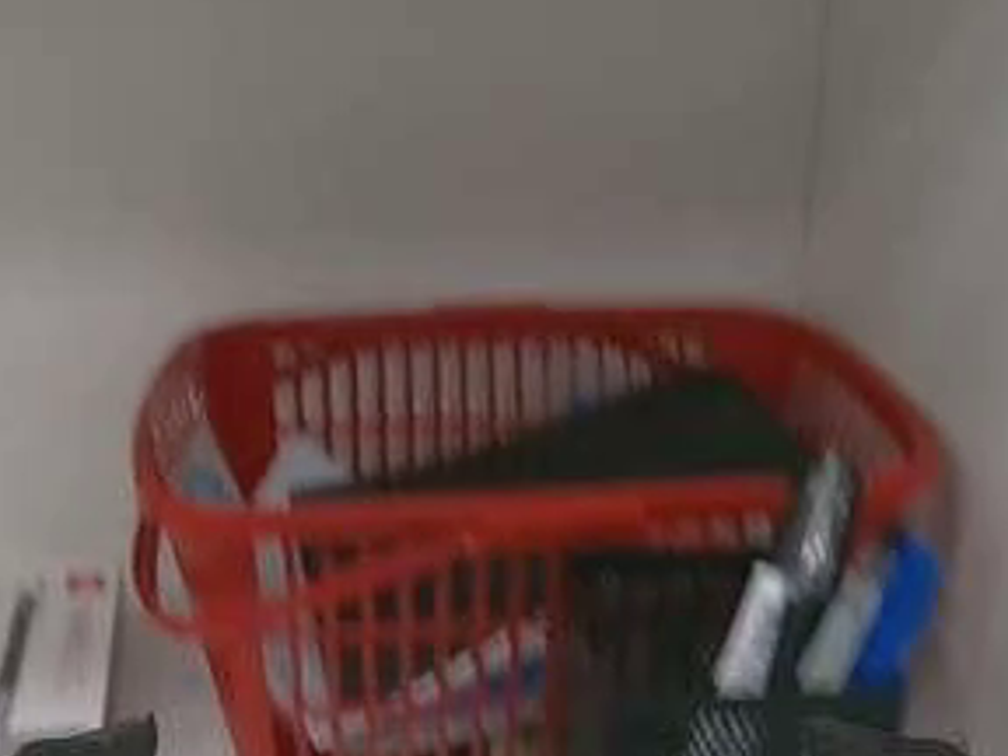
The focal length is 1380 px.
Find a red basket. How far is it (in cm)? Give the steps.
Position in the image: (376, 628)
Opposite edges: (134, 554), (883, 538)
Size in the image = √((883 - 134)² + (554 - 538)²) = 749 px
True size ≈ 23.3 cm
Depth = focal length · true size / size in the image = 1380 · 23.3 / 749 = 42.9 cm
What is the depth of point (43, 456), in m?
0.570
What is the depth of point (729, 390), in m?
0.530
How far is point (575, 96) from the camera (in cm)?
52.7
